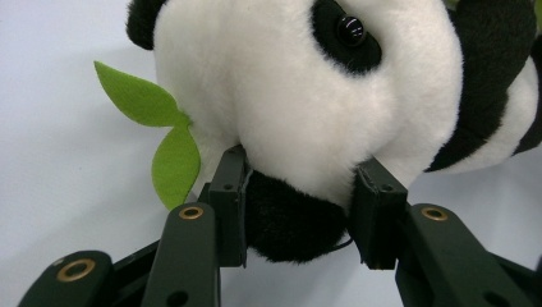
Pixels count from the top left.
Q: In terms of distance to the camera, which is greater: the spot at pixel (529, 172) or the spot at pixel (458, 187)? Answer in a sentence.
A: Ranking the spot at pixel (529, 172) and the spot at pixel (458, 187) by depth, the farther comes out as the spot at pixel (529, 172).
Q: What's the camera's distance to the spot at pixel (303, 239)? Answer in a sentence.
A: From the viewpoint of this photo, the spot at pixel (303, 239) is 9.7 centimetres away.
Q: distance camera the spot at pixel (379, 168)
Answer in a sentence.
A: The camera is separated from the spot at pixel (379, 168) by 8.8 centimetres.
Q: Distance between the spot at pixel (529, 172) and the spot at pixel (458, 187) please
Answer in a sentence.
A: The real-world distance between the spot at pixel (529, 172) and the spot at pixel (458, 187) is approximately 12.1 centimetres.
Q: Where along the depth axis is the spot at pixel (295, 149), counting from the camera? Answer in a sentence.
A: As far as I can tell, the spot at pixel (295, 149) is 10.8 centimetres from the camera.
